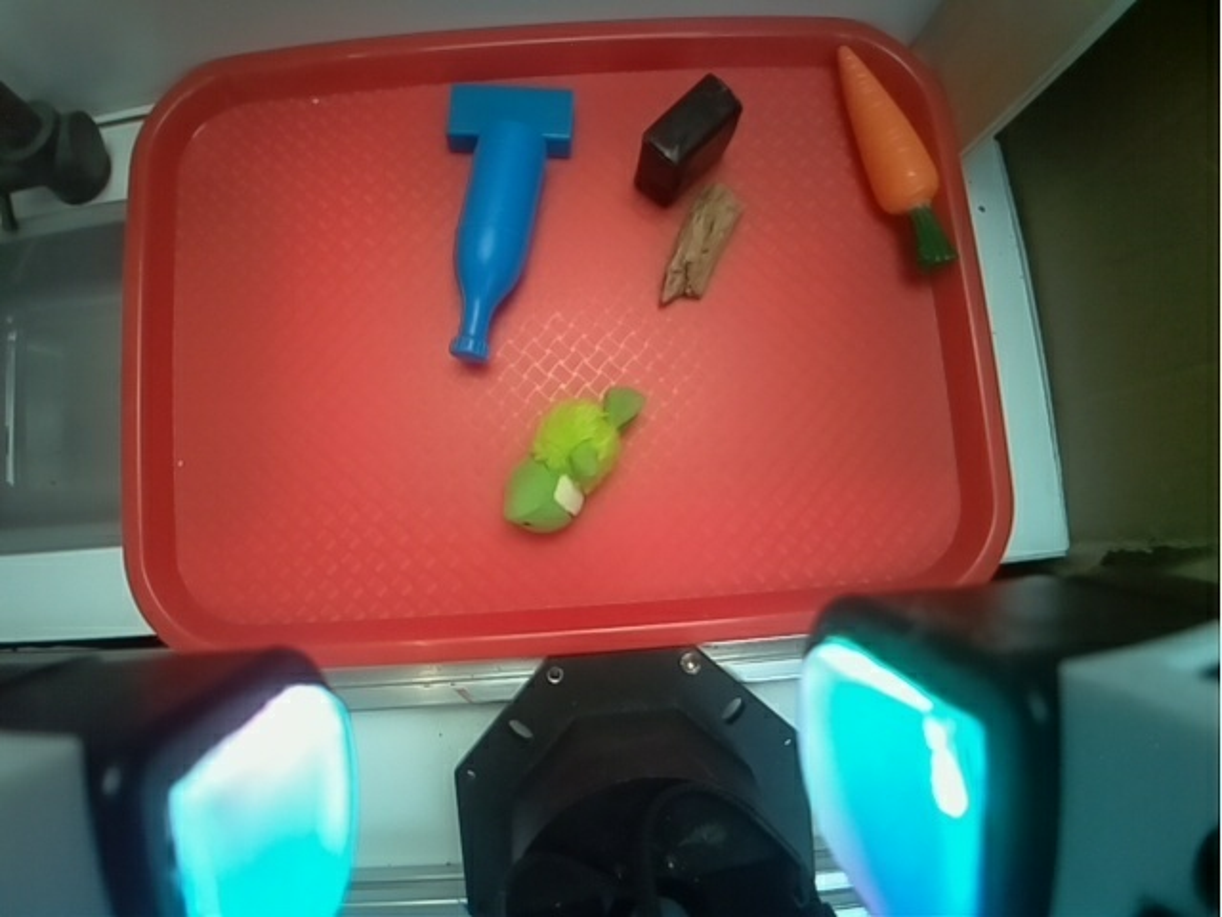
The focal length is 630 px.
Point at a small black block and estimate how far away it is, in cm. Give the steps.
Position in the image: (690, 140)
Edge pixels: (638, 189), (734, 93)
Size in pixels = √((734 − 638)² + (189 − 93)²) = 136 px
Physical size ≈ 5.8 cm
Depth = focal length × physical size ÷ size in pixels = 630 × 5.8 ÷ 136 = 26.9 cm
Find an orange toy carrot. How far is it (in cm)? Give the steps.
Position in the image: (892, 125)
Edge pixels: (863, 167), (923, 143)
Size in pixels = √((923 − 863)² + (167 − 143)²) = 65 px
Physical size ≈ 3.0 cm
Depth = focal length × physical size ÷ size in pixels = 630 × 3.0 ÷ 65 = 29.1 cm
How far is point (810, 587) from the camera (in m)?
0.290
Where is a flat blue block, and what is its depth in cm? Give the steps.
Position in the image: (510, 115)
Edge pixels: (450, 117), (574, 124)
Size in pixels = √((574 − 450)² + (124 − 117)²) = 124 px
Physical size ≈ 6.0 cm
Depth = focal length × physical size ÷ size in pixels = 630 × 6.0 ÷ 124 = 30.5 cm
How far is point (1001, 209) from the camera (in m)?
0.308
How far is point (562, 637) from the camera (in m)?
0.277
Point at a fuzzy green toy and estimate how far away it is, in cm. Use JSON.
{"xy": [564, 461], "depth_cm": 26.2}
